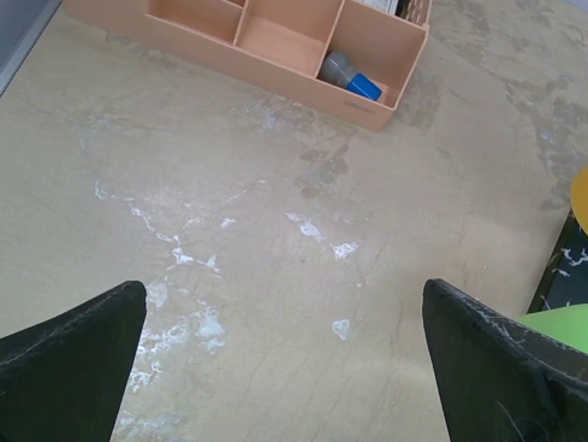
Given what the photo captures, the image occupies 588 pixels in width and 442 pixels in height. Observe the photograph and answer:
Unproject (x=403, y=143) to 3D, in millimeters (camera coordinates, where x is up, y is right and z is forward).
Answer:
(80, 114, 480)

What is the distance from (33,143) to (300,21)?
0.265 m

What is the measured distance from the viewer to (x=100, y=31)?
445 mm

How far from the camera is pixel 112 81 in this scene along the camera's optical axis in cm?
43.1

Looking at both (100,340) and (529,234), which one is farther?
(529,234)

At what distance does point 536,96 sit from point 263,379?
1.494 ft

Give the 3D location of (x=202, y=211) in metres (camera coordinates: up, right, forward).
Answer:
(0.009, -0.079, 0.409)

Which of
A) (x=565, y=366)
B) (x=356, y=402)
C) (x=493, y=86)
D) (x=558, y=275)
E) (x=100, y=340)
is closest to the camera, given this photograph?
(x=565, y=366)

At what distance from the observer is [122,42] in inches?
17.57

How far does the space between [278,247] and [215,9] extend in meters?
0.224

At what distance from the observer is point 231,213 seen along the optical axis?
1.359 feet

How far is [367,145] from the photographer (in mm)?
470

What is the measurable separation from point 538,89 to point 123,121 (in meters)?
0.475

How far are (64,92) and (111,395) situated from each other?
1.213 ft

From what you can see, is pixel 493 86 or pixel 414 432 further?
pixel 493 86

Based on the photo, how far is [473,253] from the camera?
456 millimetres

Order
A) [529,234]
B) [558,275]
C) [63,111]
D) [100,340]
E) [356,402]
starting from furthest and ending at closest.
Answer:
[529,234] > [558,275] > [63,111] > [356,402] > [100,340]

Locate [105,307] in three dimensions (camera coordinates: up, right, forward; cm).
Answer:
(-2.2, -4.8, 12.0)

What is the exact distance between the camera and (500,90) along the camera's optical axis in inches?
21.20

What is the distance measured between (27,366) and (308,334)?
1.056ft

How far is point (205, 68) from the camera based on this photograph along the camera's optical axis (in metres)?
0.457

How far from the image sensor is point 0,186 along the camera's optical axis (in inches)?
14.94

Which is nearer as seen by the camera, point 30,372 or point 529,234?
point 30,372
